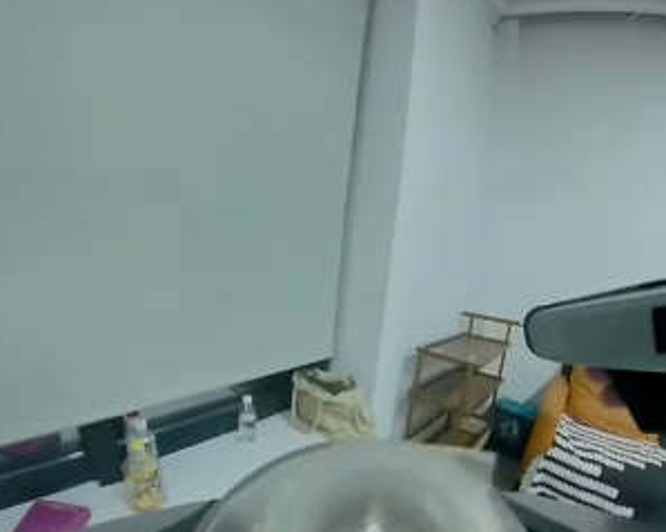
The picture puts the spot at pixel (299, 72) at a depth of 1125 millimetres.
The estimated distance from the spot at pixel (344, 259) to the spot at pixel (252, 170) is 544 millimetres.
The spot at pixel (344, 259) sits 1411 millimetres from the camera.
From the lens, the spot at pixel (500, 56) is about 2036 millimetres away.
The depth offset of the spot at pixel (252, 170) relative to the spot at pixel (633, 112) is -509 millimetres.
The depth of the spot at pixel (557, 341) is 139 millimetres.
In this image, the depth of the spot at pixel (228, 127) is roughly 955 millimetres.
